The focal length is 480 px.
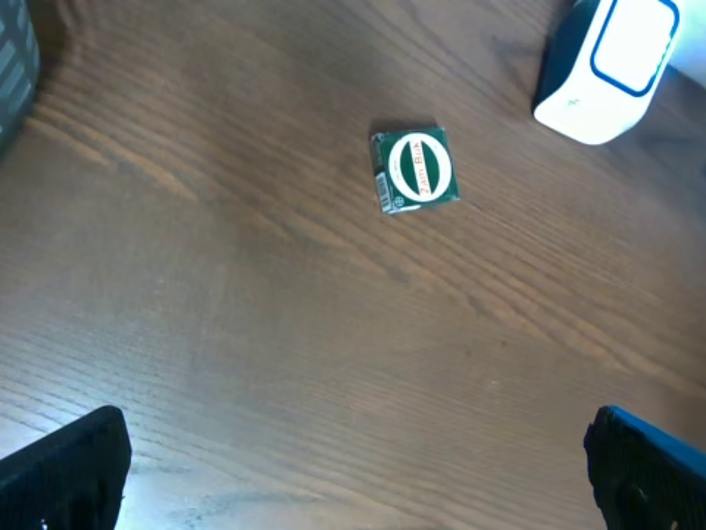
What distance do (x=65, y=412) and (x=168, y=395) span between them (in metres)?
0.065

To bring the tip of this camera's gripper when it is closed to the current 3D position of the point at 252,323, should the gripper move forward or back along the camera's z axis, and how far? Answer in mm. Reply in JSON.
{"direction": "forward", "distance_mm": 268}

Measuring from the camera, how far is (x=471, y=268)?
430 millimetres

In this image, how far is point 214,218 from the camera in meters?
0.361

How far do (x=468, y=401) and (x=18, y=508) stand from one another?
1.283 feet

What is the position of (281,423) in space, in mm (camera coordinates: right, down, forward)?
(-54, 121, 363)

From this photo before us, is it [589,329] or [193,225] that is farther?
[589,329]

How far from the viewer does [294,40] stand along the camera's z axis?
39.4cm

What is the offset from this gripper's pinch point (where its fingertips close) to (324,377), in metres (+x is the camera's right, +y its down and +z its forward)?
(-0.022, 0.055, 0.282)

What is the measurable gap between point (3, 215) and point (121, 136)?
9.3cm

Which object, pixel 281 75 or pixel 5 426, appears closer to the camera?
pixel 5 426

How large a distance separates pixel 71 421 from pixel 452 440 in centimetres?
29.3

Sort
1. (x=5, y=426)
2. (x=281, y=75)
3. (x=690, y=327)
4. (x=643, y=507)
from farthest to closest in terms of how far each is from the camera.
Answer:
(x=690, y=327) > (x=281, y=75) > (x=5, y=426) > (x=643, y=507)

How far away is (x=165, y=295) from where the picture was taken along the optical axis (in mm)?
345

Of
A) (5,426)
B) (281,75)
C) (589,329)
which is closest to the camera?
(5,426)

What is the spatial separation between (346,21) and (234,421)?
341mm

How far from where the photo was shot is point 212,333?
0.353 meters

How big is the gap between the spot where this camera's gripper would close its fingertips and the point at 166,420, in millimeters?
286

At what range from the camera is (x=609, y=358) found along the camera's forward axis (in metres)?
0.474

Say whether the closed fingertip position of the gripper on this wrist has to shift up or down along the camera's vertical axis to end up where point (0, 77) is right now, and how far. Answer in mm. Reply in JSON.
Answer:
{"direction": "up", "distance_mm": 131}

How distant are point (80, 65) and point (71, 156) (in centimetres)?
6.7

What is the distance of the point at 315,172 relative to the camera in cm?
39.0

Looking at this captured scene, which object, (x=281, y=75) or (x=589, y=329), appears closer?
(x=281, y=75)

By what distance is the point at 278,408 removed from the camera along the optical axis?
364 mm

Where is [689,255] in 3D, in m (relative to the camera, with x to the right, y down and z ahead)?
(0.372, -0.011, 0.523)

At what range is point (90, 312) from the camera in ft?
1.076

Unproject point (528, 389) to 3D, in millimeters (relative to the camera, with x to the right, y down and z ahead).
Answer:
(162, 115, 438)
